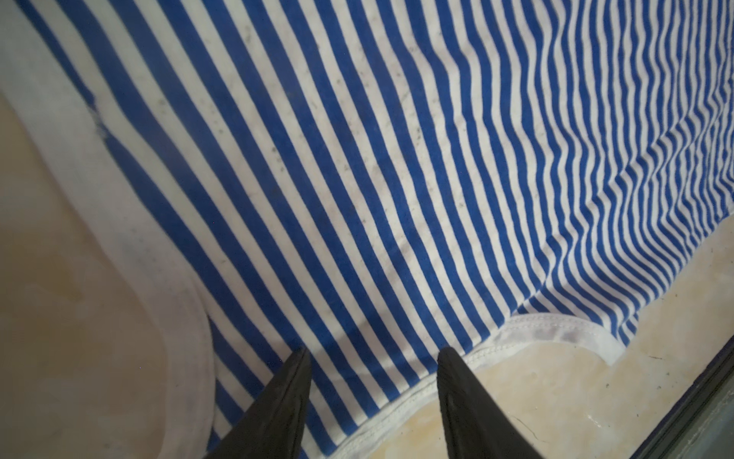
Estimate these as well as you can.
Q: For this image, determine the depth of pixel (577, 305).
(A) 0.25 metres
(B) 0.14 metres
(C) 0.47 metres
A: B
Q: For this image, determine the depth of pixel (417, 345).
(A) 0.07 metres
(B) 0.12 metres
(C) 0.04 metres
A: B
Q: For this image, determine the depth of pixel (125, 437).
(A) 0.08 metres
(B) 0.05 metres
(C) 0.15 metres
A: A
